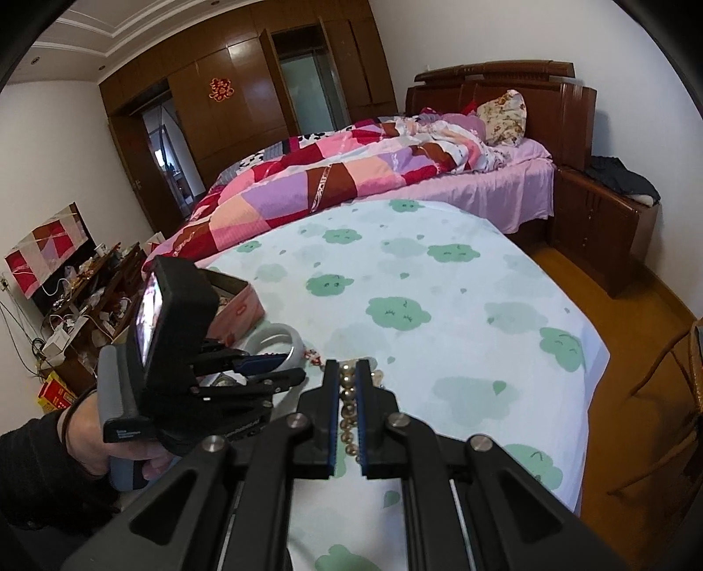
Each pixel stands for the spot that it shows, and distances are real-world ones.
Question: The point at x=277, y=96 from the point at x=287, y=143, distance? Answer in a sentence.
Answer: Measured point to point, the point at x=277, y=96 and the point at x=287, y=143 are 134.9 cm apart.

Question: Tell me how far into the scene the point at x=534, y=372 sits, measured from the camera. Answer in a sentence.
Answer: Measured from the camera, the point at x=534, y=372 is 17.5 cm away.

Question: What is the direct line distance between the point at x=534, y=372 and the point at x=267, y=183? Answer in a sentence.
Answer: The point at x=267, y=183 lies at a distance from the point at x=534, y=372 of about 104.5 cm.

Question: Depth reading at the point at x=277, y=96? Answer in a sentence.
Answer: The camera's distance to the point at x=277, y=96 comes out to 248.5 cm.

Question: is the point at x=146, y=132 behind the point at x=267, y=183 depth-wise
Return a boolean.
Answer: True

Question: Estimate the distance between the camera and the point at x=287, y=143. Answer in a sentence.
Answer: In camera coordinates, the point at x=287, y=143 has a depth of 190.3 cm.

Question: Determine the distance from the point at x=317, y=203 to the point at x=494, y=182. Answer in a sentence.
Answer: The point at x=317, y=203 and the point at x=494, y=182 are 75.6 cm apart.

